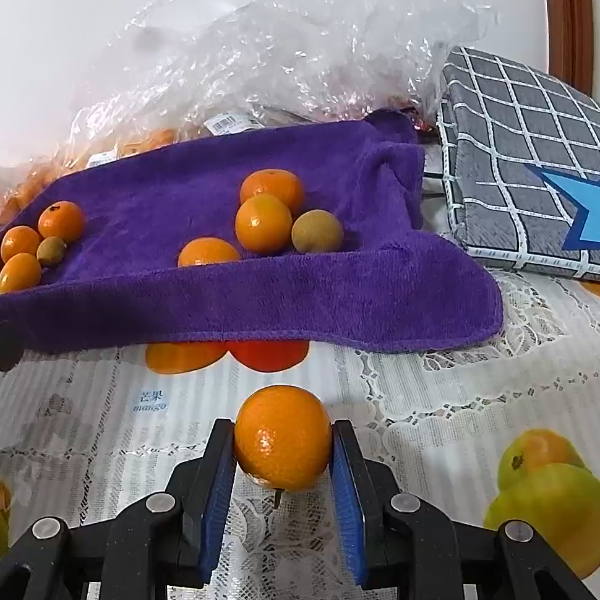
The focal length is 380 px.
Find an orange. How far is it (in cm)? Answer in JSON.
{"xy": [283, 436], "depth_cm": 10.2}
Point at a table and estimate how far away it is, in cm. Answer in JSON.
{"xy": [492, 408], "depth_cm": 13.3}
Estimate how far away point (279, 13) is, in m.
0.26
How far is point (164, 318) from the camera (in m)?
0.18
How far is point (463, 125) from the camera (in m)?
0.24
